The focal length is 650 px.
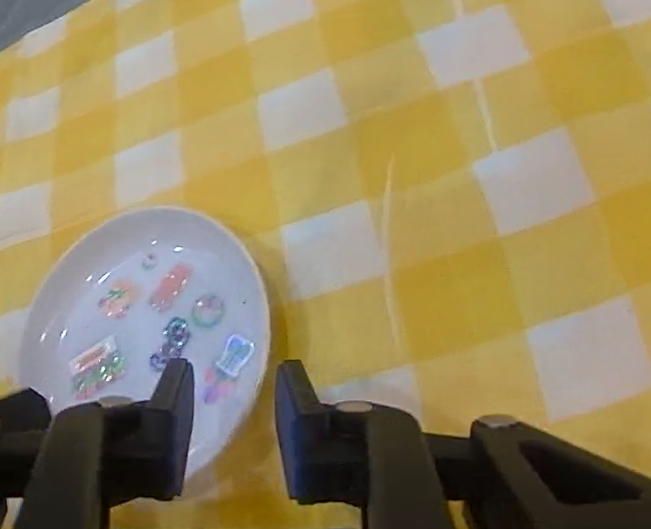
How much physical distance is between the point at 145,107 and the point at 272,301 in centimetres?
10.5

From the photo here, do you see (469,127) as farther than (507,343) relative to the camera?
Yes

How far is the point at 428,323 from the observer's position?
0.599ft

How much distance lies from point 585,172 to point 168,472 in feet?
0.47

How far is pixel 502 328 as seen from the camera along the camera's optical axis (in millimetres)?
175

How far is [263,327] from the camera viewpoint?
0.19m

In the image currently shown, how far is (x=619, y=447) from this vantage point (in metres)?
0.15

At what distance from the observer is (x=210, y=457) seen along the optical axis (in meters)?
0.18

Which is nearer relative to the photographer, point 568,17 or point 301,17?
point 568,17

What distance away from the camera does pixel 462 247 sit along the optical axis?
187 mm

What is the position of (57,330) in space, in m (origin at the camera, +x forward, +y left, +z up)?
(0.218, 0.094, -0.024)

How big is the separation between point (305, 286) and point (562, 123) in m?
0.09

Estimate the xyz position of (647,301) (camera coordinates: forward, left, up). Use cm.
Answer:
(16.3, -8.8, -1.1)

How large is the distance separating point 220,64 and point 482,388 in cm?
15.7

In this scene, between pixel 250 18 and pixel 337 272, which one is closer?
pixel 337 272

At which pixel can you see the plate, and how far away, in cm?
(151,277), 21.5 cm

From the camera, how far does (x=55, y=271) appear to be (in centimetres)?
22.0

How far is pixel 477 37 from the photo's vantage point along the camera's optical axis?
21.0 cm
